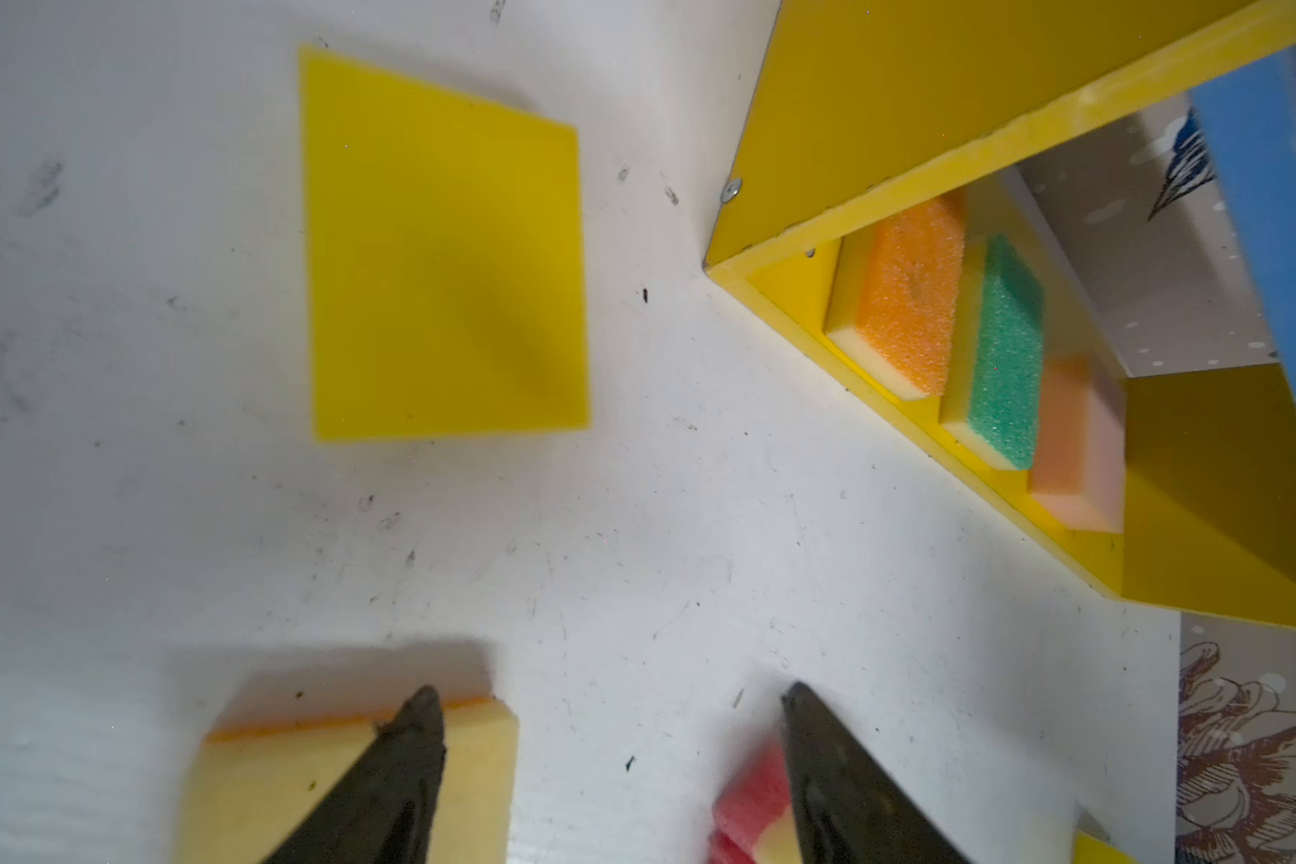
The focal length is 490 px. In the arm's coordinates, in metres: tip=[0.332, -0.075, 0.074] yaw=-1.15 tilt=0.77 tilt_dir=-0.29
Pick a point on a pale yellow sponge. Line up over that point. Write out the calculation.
Pale yellow sponge: pixel (239, 786)
Where the gripper would land: (488, 623)
Offset right in the picture ≈ -0.059 m
Offset up in the picture ≈ -0.017 m
Picture right, in the arm's axes = (cos(yaw), sin(yaw)) = (cos(-1.15), sin(-1.15)) = (0.408, -0.913)
Picture up, in the arm's axes = (-sin(yaw), cos(yaw)) = (0.913, 0.408)
Move = offset right × picture right + offset up × picture up = -0.059 × (0.408, -0.913) + (-0.017) × (0.913, 0.408) = (-0.040, 0.047) m
New position = tip + move = (0.332, -0.075) + (-0.040, 0.047) = (0.292, -0.028) m
Length of the move = √((-0.040)² + 0.047²) = 0.062 m
Lined up before moving (within 0.02 m)? 0.062 ≥ 0.02, so no
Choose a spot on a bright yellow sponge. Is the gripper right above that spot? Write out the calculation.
Bright yellow sponge: pixel (444, 257)
Where the gripper would land: (488, 623)
Offset right in the picture ≈ -0.022 m
Offset up in the picture ≈ 0.093 m
Picture right, in the arm's axes = (cos(yaw), sin(yaw)) = (cos(-1.15), sin(-1.15)) = (0.408, -0.913)
Picture up, in the arm's axes = (-sin(yaw), cos(yaw)) = (0.913, 0.408)
Move = offset right × picture right + offset up × picture up = -0.022 × (0.408, -0.913) + 0.093 × (0.913, 0.408) = (0.076, 0.058) m
New position = tip + move = (0.332, -0.075) + (0.076, 0.058) = (0.408, -0.017) m
Length of the move = √(0.076² + 0.058²) = 0.096 m
Lined up (within 0.02 m)? 0.096 ≥ 0.02, so no
